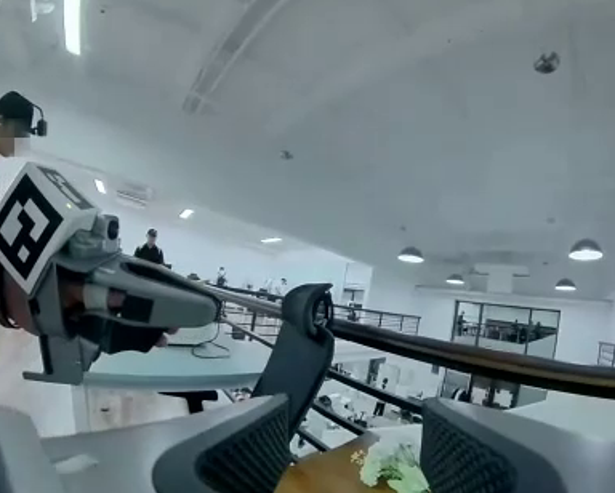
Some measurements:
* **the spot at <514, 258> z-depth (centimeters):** 402.1
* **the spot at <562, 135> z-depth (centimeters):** 171.7
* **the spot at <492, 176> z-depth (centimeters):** 277.6
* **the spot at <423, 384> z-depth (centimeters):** 485.7
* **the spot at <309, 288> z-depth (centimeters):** 70.4
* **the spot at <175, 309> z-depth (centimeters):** 17.9
